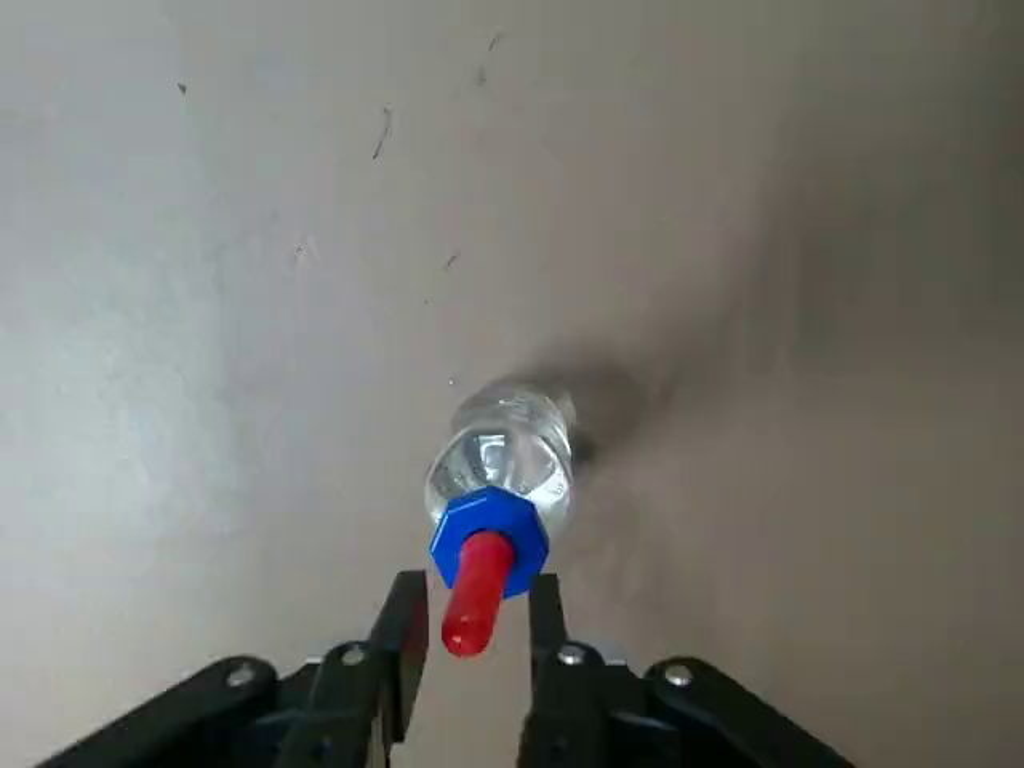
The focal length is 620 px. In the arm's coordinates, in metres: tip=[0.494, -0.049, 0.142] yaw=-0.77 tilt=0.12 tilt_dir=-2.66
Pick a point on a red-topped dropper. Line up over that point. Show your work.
Red-topped dropper: at (488, 552)
Spot straight below the gripper: (481, 594)
Error right in the picture ≈ 0.000 m
Error up in the picture ≈ 0.001 m
Picture right, in the arm's axes = (cos(yaw), sin(yaw)) = (cos(-0.77), sin(-0.77)) = (0.718, -0.696)
Picture up, in the arm's axes = (-sin(yaw), cos(yaw)) = (0.696, 0.718)
Move = error right × picture right + error up × picture up = 0.000 × (0.718, -0.696) + 0.001 × (0.696, 0.718) = (0.001, 0.001) m
Goal = tip + move = (0.494, -0.049) + (0.001, 0.001) = (0.495, -0.048) m
Length of the move = √(0.001² + 0.001²) = 0.001 m
Lined up to begin with (within 0.02 m)? 0.001 < 0.02, so yes
